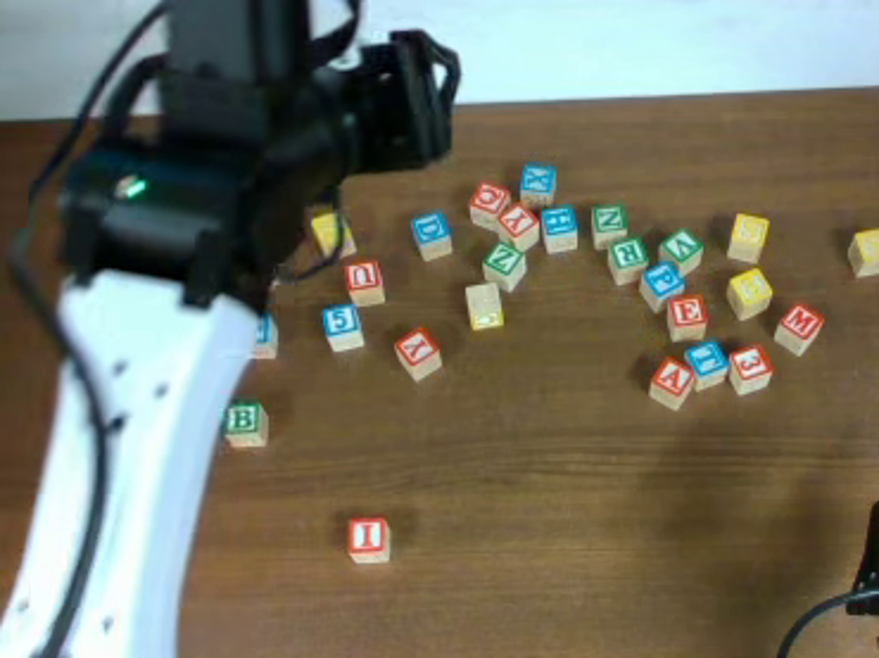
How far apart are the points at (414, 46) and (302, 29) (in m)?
0.10
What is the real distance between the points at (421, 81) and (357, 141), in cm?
5.9
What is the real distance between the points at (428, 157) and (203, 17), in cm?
15.9
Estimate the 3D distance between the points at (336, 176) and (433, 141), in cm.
6.6
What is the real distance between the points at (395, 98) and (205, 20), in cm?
13.9
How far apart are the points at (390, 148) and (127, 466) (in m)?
0.25
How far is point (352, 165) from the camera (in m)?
0.56
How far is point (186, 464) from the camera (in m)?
0.44
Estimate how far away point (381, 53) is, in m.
0.57
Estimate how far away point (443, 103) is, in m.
0.64
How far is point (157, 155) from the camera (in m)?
0.44
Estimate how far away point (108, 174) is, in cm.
43.7
